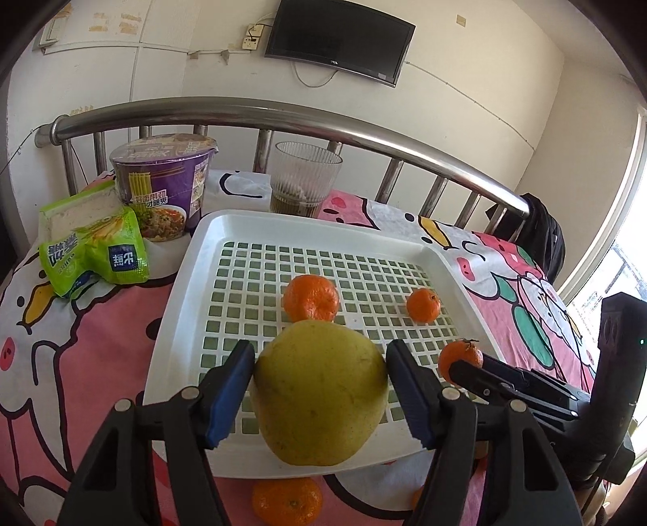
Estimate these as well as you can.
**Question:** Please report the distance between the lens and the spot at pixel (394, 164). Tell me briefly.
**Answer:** From where the picture was taken, the spot at pixel (394, 164) is about 0.492 m away.

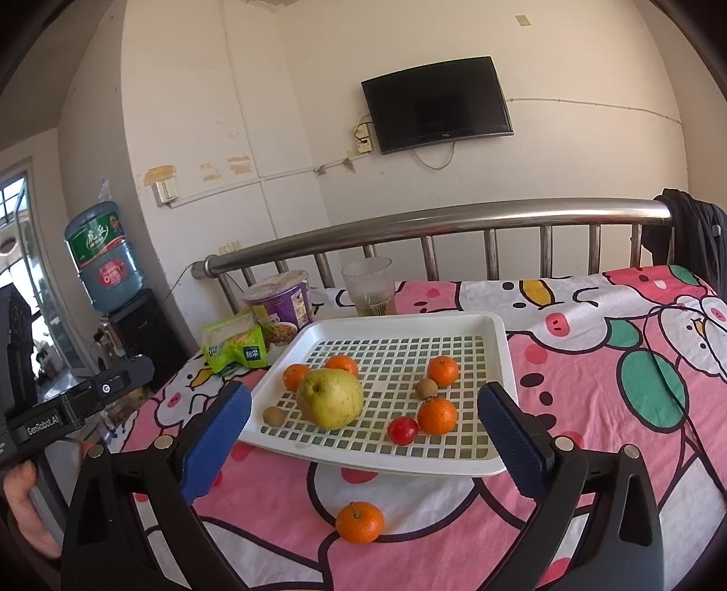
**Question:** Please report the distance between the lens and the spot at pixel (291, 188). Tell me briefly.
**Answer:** From where the picture was taken, the spot at pixel (291, 188) is about 1.467 m away.

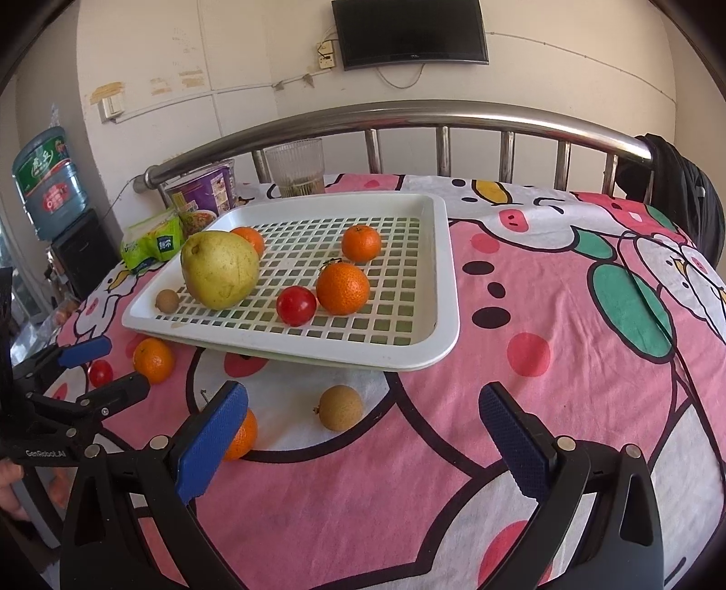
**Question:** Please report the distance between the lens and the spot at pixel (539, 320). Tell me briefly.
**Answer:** From where the picture was taken, the spot at pixel (539, 320) is about 0.192 m away.

